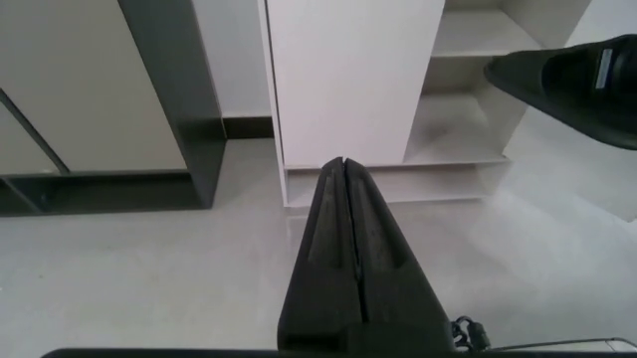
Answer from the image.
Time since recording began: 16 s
Between the spot at pixel 154,247 and the spot at pixel 161,331, which is further from where the shot was taken? -> spot at pixel 154,247
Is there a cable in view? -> Yes, there is.
Estimate how far from the lens the grey floor at 149,259 is. [m] Digits only. -> 0.522
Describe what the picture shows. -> A black gripper points out over a pale floor towards a white cabinet with open shelves and a dark-framed unit to its left.
From where this photo was taken, how far away is the spot at pixel 128,188, in m? Digits only. -> 0.587
Looking at this photo, what's the depth of the spot at pixel 447,67, in m? Digits only. -> 0.588
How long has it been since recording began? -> It has been 16 seconds since recording began.
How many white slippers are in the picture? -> There are no white slippers in the picture.
